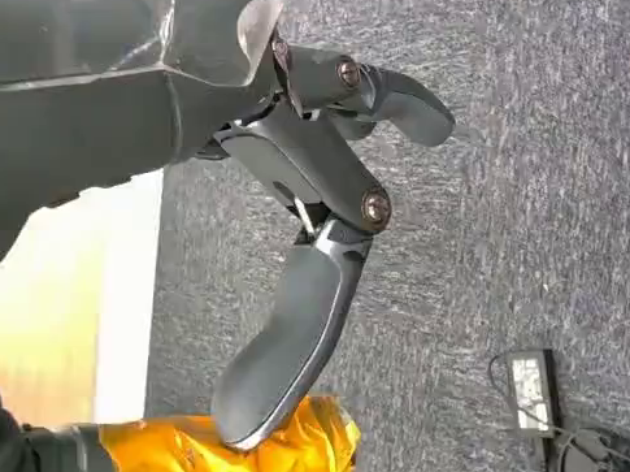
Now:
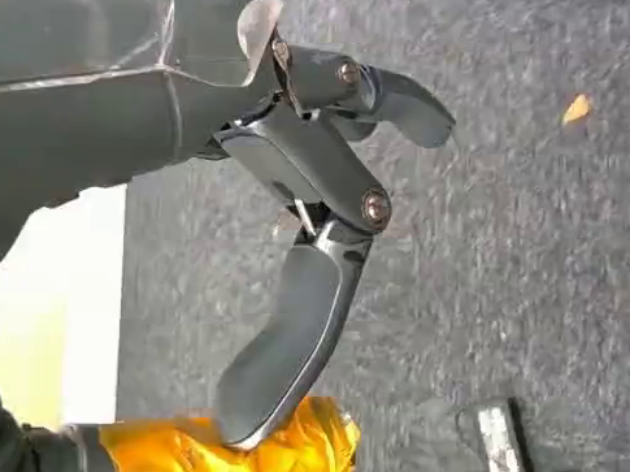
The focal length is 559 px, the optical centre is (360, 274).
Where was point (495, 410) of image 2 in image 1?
[530, 360]
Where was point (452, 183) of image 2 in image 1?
[508, 125]
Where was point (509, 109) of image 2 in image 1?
[579, 48]
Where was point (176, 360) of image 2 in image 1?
[211, 284]
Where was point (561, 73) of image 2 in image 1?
out of view
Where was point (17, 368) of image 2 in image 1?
[59, 280]
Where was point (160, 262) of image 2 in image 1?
[200, 185]
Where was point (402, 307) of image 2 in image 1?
[444, 250]
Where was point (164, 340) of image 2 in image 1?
[200, 263]
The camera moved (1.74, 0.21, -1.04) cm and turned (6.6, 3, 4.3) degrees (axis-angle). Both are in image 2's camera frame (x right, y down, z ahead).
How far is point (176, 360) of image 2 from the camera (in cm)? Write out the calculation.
Match in image 1: (211, 284)
Lens distortion: small
Corrected for the turn = (211, 284) rotated by (-6.6, -3, -4.3) degrees = (181, 362)
Shift in x = 181 - 176 = 5 px, too small to triangulate
Depth ≈ 119.9 cm
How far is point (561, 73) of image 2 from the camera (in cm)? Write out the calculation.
Match in image 1: out of view, so can't triangulate
Depth ≈ 69.2 cm
